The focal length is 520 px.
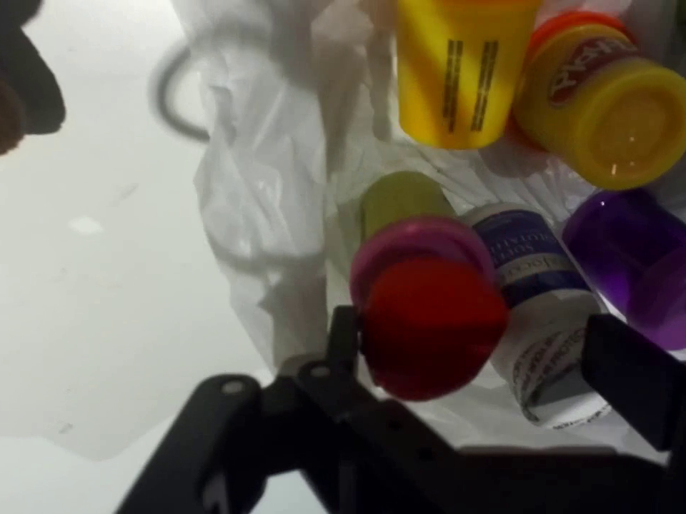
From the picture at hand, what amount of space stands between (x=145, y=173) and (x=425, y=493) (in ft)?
0.599

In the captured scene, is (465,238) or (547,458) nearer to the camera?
(547,458)

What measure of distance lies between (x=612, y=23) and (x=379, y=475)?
166 millimetres

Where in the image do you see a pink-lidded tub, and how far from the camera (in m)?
(417, 236), 0.163 m

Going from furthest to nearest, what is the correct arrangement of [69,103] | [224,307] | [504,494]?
[224,307] > [69,103] > [504,494]

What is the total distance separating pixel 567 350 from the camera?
15.2cm

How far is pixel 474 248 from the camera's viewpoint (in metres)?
0.163

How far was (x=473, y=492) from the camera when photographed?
7.4cm

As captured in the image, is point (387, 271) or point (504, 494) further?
point (387, 271)

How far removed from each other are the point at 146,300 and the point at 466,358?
16.8cm

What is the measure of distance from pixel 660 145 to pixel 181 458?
0.499ft

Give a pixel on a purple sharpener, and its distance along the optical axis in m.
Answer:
(661,271), 0.182 m

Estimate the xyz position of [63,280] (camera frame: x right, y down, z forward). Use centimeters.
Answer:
(-12.6, 1.1, 24.7)

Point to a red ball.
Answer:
[432,328]

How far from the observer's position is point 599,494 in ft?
0.272

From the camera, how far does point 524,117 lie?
7.00 inches

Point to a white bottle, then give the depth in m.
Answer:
[539, 299], 0.164 m

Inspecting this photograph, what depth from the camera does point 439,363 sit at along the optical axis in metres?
0.145

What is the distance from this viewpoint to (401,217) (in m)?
0.183

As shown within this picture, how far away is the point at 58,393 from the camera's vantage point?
29.1 cm

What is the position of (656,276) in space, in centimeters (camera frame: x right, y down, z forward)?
(11.3, 0.7, 18.3)
